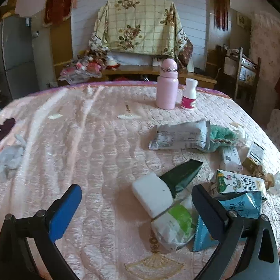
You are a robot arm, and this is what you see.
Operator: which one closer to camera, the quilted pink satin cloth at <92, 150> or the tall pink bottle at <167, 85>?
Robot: the quilted pink satin cloth
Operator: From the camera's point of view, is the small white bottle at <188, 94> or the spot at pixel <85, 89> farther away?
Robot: the spot at pixel <85, 89>
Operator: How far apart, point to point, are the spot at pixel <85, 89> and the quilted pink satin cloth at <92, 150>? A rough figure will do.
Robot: 48 centimetres
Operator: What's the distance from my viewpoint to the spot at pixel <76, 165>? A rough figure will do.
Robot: 24 centimetres
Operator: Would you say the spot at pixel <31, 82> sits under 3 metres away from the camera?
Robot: yes
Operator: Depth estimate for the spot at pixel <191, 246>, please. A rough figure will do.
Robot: 13 centimetres
